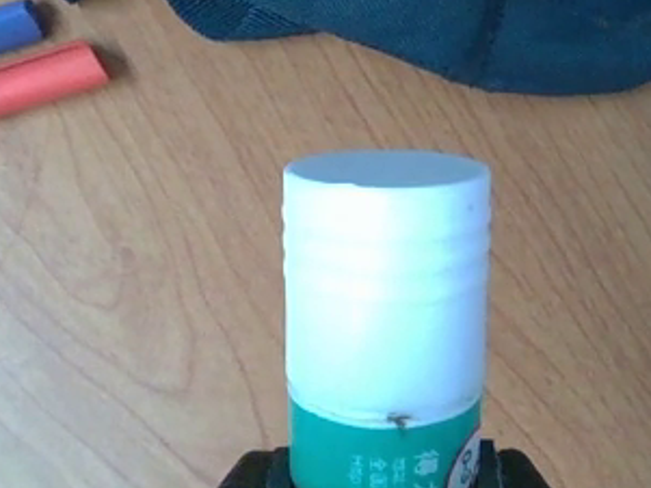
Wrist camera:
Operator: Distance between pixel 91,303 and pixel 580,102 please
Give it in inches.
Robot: 5.6 inches
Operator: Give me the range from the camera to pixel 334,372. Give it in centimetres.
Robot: 8.1 centimetres
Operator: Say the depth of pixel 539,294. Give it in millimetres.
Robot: 227 millimetres
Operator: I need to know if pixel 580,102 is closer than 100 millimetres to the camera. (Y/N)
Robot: N
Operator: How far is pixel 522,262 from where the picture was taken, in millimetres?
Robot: 228 millimetres
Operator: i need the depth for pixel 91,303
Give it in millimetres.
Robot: 229 millimetres
